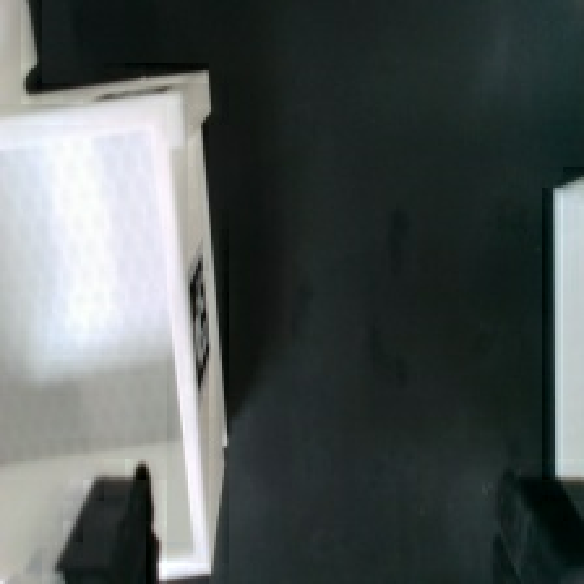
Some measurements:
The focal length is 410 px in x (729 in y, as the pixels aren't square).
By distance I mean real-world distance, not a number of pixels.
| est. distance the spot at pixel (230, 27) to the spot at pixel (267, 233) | 0.043 m |
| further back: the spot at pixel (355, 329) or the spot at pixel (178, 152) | The spot at pixel (355, 329) |
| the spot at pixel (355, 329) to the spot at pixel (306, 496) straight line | 0.048 m |
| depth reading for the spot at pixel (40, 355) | 0.161 m |
